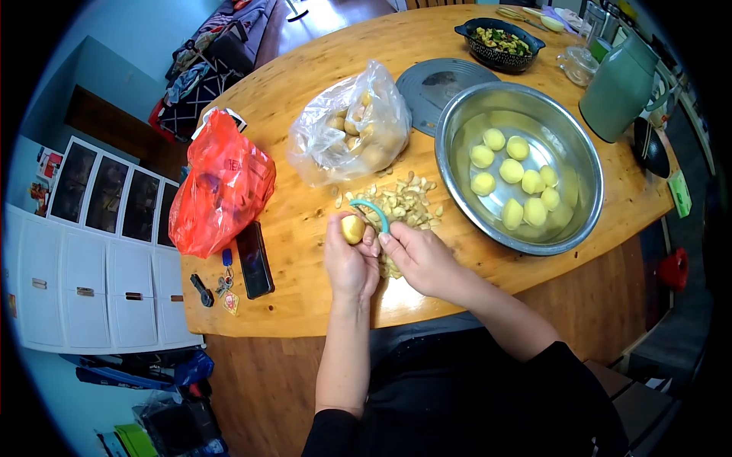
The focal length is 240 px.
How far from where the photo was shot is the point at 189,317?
0.552m

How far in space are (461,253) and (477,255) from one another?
0.029 metres

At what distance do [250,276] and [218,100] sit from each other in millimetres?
829

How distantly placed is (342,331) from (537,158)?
45.9cm

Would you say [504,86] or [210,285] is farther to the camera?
[210,285]

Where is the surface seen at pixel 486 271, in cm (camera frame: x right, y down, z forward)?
(21.0, 6.0, 36.1)

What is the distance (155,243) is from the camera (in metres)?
1.304

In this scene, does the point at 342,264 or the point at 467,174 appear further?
the point at 467,174

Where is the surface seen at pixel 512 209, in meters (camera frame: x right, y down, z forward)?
(0.238, -0.042, 0.322)

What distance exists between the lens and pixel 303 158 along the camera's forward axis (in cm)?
34.4

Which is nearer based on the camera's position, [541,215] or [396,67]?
[541,215]

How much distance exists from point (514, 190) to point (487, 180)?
69 millimetres

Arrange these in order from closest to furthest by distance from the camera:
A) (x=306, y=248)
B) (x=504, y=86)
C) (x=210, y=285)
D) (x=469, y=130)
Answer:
(x=504, y=86) → (x=469, y=130) → (x=306, y=248) → (x=210, y=285)

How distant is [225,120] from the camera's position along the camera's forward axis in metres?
0.395

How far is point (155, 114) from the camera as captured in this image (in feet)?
5.398

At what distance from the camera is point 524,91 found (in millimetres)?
281

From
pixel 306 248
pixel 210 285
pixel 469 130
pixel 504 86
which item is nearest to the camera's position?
pixel 504 86

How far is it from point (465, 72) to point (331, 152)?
387 mm

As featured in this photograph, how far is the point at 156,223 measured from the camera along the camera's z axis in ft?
4.550

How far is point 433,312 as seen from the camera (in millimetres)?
375

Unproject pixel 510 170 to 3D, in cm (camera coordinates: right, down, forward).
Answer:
(25.0, -11.2, 33.2)

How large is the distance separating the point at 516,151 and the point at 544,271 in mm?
221

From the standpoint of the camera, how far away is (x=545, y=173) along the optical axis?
316 mm
